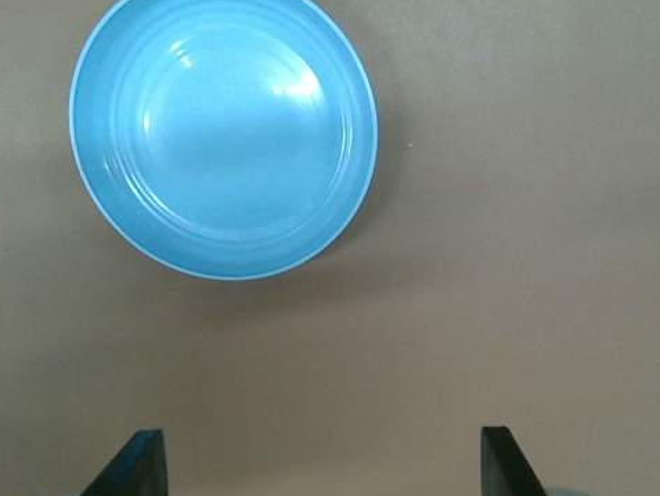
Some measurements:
### To aim at the blue plate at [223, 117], where should the TCP go, across and up or down in cm?
Left by 7.9 cm and up by 11.9 cm.

### Would moving the gripper 40 cm in its pointing direction leave it still before the blue plate? Return a boolean.
False

